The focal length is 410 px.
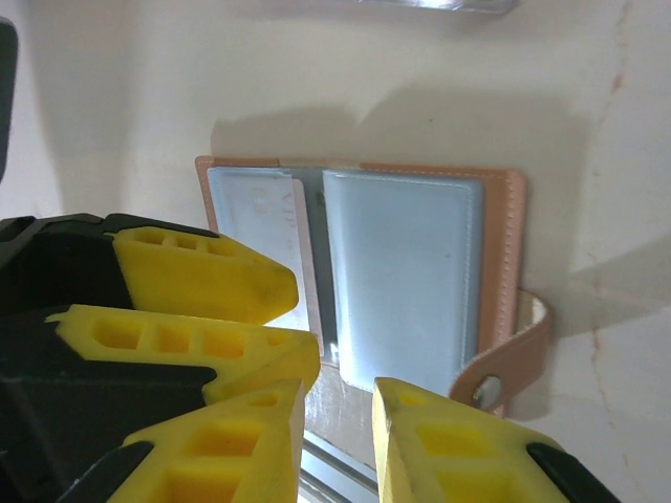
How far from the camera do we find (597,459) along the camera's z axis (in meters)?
0.138

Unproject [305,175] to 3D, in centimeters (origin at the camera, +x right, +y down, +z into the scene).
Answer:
(-1.1, -3.0, 16.3)

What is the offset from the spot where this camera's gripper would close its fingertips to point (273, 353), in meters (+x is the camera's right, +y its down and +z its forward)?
(-0.016, -0.009, 0.007)

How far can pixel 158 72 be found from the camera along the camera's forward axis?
21.3cm

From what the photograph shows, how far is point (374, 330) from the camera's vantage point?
0.166 m

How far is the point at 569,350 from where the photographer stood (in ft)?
0.430

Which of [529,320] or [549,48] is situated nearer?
[549,48]

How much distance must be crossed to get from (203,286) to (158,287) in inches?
0.59

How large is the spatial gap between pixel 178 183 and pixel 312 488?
20.4 cm

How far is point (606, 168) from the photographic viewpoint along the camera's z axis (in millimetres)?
109

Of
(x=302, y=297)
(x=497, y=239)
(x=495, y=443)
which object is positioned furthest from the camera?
(x=302, y=297)

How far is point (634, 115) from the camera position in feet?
0.333

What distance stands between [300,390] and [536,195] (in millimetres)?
89

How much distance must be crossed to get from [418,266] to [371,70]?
0.069 meters

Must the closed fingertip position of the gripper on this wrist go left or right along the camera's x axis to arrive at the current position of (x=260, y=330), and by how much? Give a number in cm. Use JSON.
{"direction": "left", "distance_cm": 2.0}

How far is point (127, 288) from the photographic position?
0.138 m

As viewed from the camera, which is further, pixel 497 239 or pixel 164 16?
pixel 164 16

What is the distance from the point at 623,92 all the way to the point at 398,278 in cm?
8.5

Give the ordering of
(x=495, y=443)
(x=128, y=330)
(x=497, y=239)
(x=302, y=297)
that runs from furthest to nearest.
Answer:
(x=302, y=297) → (x=497, y=239) → (x=128, y=330) → (x=495, y=443)

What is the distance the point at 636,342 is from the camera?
0.388ft

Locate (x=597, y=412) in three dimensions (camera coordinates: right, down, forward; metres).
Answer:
(0.086, 0.052, 0.132)

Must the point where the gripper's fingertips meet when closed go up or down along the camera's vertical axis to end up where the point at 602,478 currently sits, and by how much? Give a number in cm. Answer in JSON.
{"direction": "down", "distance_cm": 4.4}

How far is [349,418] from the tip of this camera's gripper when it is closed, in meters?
0.130

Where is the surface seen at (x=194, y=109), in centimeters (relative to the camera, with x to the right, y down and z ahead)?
(-7.0, -7.1, 20.5)

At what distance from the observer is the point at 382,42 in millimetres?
135

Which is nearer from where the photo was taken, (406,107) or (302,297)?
(406,107)

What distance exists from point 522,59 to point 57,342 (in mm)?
133
